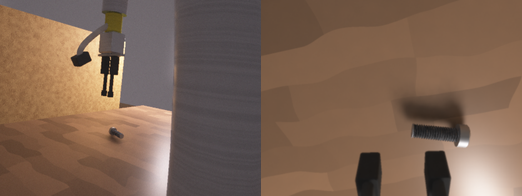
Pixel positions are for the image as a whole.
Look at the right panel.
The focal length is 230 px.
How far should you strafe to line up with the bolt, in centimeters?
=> right by 4.4 centimetres
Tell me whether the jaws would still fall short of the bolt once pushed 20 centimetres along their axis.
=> no
